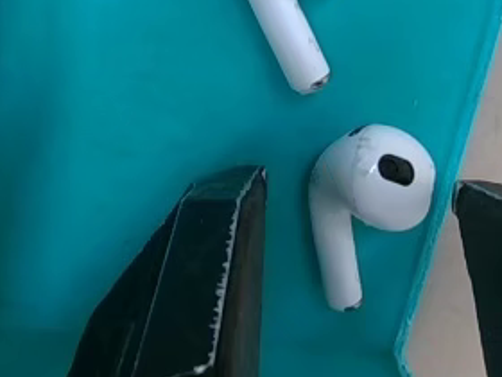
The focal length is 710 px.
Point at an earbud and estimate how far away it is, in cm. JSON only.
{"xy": [372, 176], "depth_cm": 9.1}
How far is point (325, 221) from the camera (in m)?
0.100
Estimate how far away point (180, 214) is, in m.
0.087
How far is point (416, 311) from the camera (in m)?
0.111
